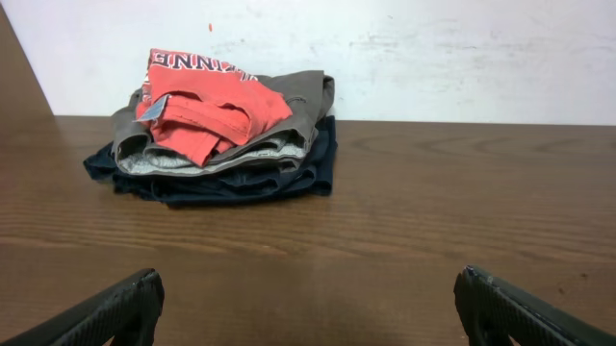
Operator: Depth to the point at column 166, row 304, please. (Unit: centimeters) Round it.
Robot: 27 centimeters
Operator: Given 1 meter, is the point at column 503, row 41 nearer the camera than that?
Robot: Yes
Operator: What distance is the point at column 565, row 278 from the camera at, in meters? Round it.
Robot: 0.30 meters
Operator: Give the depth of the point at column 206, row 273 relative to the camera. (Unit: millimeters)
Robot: 302 millimeters
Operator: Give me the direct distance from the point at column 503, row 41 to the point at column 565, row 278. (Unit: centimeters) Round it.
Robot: 40 centimeters
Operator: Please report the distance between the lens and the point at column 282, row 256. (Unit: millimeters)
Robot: 320 millimeters
